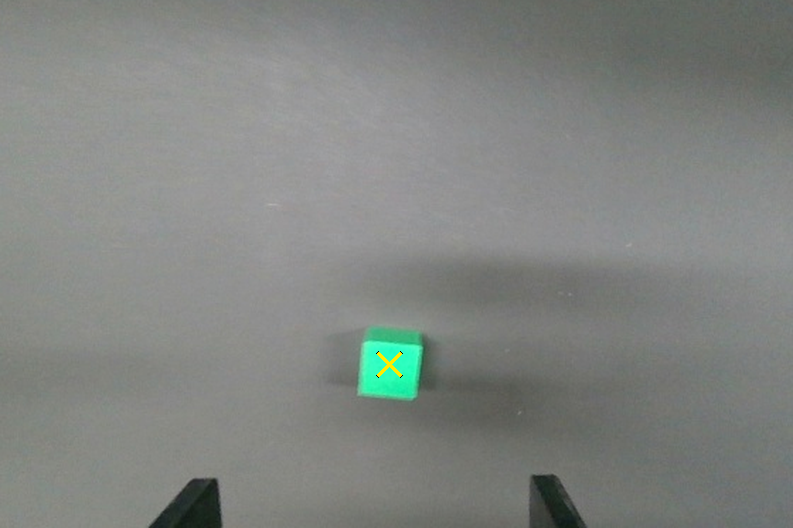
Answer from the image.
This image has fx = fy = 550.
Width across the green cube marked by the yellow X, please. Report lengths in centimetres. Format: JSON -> {"result_cm": 4}
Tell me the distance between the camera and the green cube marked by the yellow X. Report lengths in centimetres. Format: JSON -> {"result_cm": 34}
